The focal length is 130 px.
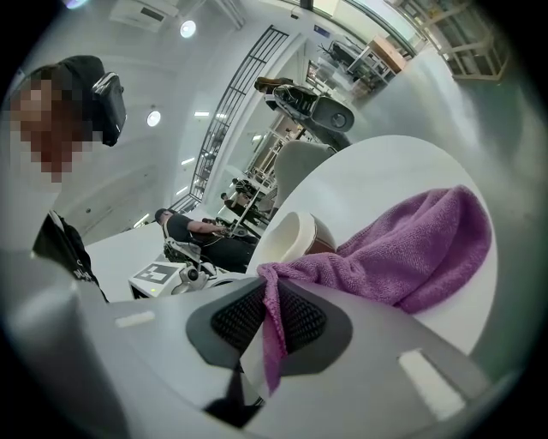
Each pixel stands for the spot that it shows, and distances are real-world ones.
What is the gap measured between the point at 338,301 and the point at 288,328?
5.0 cm

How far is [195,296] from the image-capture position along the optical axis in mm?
63

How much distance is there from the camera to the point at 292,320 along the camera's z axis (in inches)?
3.14

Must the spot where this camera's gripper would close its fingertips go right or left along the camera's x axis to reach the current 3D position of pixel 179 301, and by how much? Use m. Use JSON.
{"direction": "left", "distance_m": 0.046}

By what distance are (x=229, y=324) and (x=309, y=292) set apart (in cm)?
5.4

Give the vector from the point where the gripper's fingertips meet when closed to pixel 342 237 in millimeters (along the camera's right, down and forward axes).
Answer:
(102, -19, 64)

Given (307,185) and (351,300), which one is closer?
(351,300)

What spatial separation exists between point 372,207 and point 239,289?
0.578ft

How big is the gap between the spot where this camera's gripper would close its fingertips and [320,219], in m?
0.163

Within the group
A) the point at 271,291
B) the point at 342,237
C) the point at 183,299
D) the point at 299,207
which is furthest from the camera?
the point at 299,207

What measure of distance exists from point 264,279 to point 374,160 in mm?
233

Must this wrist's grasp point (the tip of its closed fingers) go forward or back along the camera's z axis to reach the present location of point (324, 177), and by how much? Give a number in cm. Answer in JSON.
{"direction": "forward", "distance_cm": 18.8}

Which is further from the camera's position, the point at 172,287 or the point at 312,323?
the point at 172,287

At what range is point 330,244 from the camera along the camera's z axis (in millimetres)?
127

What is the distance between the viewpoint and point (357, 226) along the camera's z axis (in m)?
0.155

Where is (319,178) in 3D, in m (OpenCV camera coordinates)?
(0.113, -0.087, 0.311)

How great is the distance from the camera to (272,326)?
8.6 cm

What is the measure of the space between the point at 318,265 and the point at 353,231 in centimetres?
9.0

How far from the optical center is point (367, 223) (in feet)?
0.470

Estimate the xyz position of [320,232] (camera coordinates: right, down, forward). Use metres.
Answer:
(0.046, 0.020, 0.126)

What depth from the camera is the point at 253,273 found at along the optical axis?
365mm

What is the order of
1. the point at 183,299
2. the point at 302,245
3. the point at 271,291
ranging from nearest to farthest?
the point at 183,299 → the point at 271,291 → the point at 302,245

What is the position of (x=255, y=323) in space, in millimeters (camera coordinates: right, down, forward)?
(-15, 86, 83)

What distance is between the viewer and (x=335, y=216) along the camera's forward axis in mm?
204

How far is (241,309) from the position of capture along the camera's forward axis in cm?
7.0

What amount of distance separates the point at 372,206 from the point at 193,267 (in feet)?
0.890
